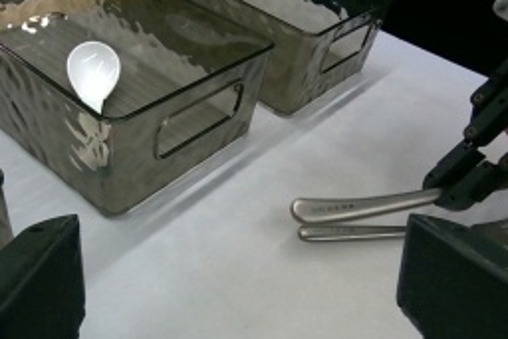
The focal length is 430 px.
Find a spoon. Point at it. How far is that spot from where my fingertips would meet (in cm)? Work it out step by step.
Where the fingertips would meet: at (244, 237), depth: about 11.4 cm
Spoon: at (92, 64), depth: about 35.2 cm
Forward = object depth - fingertip depth = 35.2 - 11.4 = 23.8 cm
Right of the fingertips: about -10.5 cm
Down from the fingertips: about -12.6 cm
Distance = sqrt(forward^2 + right^2 + down^2) = sqrt(23.8^2 + (-10.5)^2 + (-12.6)^2) = 28.9 cm
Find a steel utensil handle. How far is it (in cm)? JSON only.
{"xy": [312, 211], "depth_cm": 28.3}
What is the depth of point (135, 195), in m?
0.27
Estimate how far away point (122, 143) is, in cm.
22.8
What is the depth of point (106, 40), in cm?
42.0
